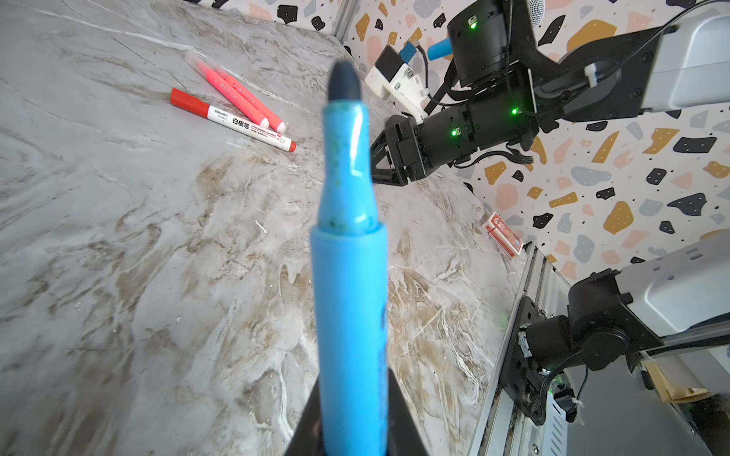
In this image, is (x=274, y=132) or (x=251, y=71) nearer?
(x=274, y=132)

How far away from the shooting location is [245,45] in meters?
0.440

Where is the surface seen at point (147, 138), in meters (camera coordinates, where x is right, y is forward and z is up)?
(-0.218, 0.262, 0.094)

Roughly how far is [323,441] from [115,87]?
38.3 cm

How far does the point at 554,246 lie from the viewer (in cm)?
60.8

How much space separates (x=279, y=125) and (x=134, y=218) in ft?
0.680

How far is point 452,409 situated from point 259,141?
0.383m

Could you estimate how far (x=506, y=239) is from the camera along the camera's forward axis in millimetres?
524

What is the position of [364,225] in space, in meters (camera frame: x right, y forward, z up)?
(0.001, 0.046, 0.002)

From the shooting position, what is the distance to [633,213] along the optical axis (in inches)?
20.06

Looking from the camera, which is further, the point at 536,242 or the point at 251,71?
the point at 536,242

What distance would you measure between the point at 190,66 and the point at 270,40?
0.208 meters

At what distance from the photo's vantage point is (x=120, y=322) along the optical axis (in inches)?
7.12

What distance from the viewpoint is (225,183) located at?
28.1cm

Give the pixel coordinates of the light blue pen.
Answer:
(349, 299)

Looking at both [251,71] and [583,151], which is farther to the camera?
[583,151]

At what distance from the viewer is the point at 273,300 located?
24.3 cm

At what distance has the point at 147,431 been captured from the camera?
0.529 ft
